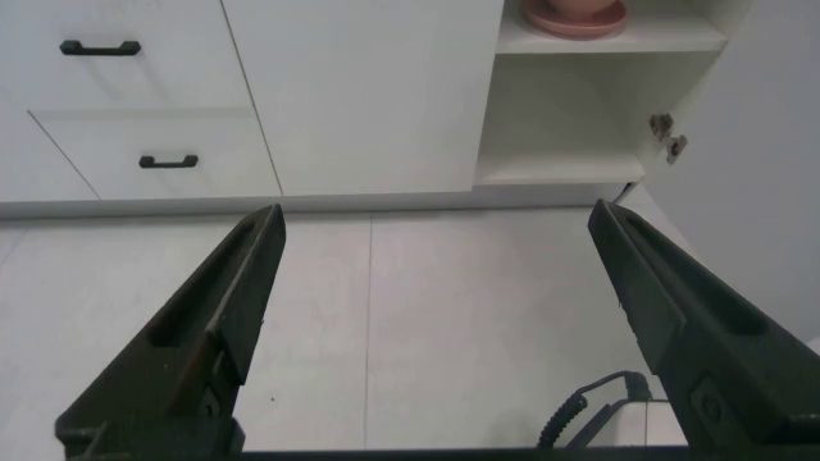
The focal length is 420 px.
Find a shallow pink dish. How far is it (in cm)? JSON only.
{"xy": [547, 19], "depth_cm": 66.3}
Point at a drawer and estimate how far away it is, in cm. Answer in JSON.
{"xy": [112, 141], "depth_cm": 73.1}
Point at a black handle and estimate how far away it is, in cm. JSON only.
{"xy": [72, 49], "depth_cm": 58.7}
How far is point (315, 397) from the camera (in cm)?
71.2
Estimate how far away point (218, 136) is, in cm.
73.4
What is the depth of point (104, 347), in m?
0.756
